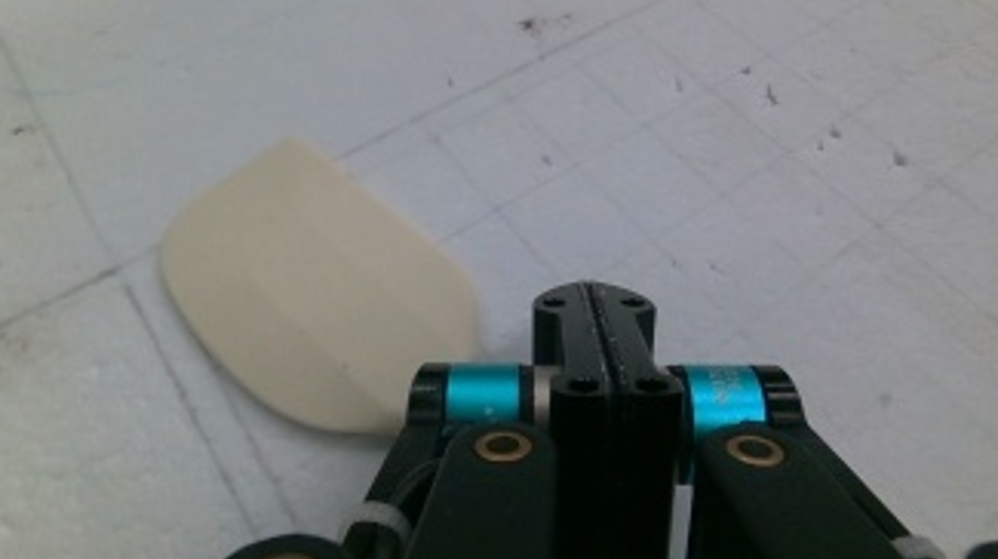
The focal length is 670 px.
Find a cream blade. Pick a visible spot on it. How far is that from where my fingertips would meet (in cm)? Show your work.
Where the fingertips would meet: at (579, 354), depth ≈ 11.4 cm
Cream blade: at (317, 302), depth ≈ 12.1 cm
Ahead = object depth − fingertip depth = 12.1 − 11.4 = 0.7 cm
Right of the fingertips ≈ -4.7 cm
Down from the fingertips ≈ -0.9 cm
Distance = √(ahead² + right² + down²) = √(0.7² + (-4.7)² + (-0.9)²) = 4.8 cm
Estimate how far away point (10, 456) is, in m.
0.105
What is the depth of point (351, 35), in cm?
16.0
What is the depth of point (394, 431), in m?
0.109
